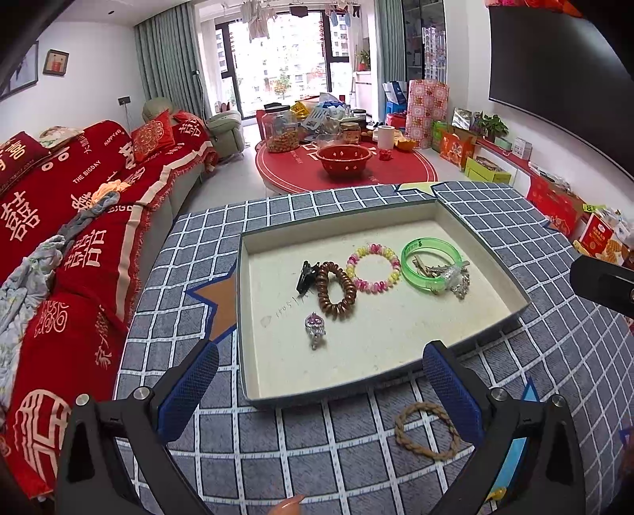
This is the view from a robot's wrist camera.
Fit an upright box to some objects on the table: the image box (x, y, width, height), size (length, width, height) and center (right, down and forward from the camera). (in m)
brown braided bracelet: [315, 262, 42, 57]; [0.055, 0.037, 0.027]; [0.018, 0.034, 0.249] m

